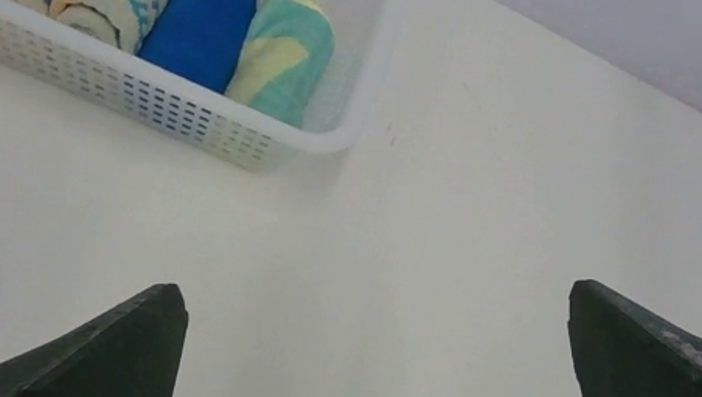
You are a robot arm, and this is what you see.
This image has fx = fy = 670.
### quick q: point (24, 326) under 100 cm from the cam? Reply YES or NO.
YES

### Which object lies further away from the lens, point (361, 314) or point (539, 55)?
Point (539, 55)

### How far into the scene is point (541, 135), counting from the camera? Round it.
67 cm

### What's the camera-distance offset of point (514, 154) beyond point (305, 270)? Round it.
15 cm

